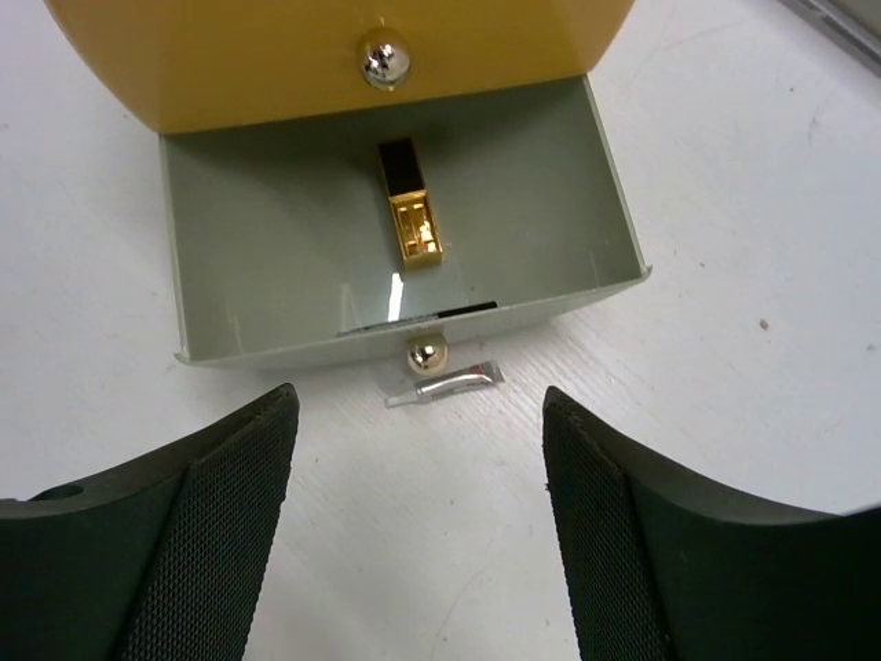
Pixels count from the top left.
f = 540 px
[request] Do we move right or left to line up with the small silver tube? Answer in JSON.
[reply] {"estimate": "right"}
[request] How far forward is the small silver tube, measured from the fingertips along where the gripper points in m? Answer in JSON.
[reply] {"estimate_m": 0.105}
